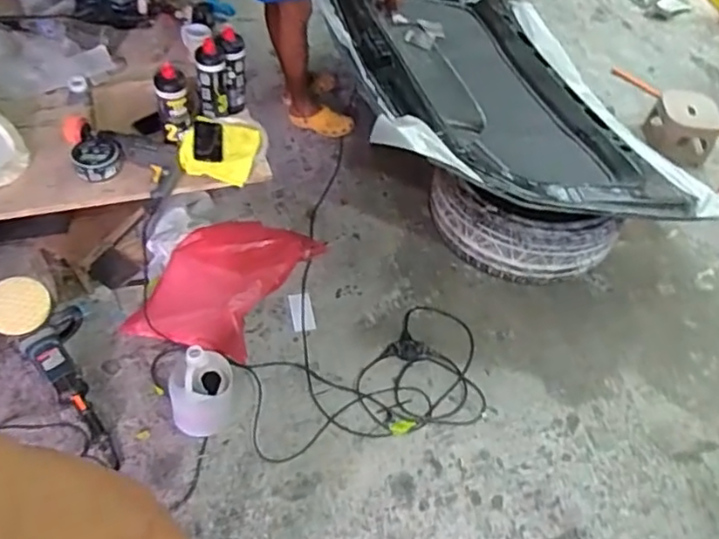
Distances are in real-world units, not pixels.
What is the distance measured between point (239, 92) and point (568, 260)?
1.111 metres

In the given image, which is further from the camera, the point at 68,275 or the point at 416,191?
the point at 416,191

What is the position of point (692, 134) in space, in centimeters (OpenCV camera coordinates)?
(129.2, -52.3, 238.7)

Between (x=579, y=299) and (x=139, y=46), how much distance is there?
64.65 inches

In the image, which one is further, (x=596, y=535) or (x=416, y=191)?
(x=416, y=191)

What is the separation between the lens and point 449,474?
5.159 ft

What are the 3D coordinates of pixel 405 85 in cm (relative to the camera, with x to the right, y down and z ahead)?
(13.5, -54.2, 181.6)

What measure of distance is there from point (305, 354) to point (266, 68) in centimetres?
140.5

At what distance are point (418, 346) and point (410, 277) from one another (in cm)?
28.2

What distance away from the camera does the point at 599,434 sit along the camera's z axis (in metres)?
1.665

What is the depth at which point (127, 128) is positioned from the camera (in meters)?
1.784

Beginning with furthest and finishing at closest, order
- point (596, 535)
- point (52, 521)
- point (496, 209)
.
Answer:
point (496, 209) → point (596, 535) → point (52, 521)

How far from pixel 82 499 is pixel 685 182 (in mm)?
2109

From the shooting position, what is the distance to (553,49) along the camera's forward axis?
2.565 m

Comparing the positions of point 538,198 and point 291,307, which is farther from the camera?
point 291,307

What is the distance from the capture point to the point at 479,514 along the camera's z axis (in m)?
1.513

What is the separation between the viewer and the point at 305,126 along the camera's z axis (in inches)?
94.95

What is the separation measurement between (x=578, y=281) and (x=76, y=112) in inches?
64.36

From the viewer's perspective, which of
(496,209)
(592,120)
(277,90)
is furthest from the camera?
(277,90)

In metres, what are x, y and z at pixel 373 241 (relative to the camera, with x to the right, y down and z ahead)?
(0.045, -0.095, 2.066)

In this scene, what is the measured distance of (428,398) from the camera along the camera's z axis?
1.690 meters

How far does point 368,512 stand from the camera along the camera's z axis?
58.53 inches

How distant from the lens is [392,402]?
1.680 meters
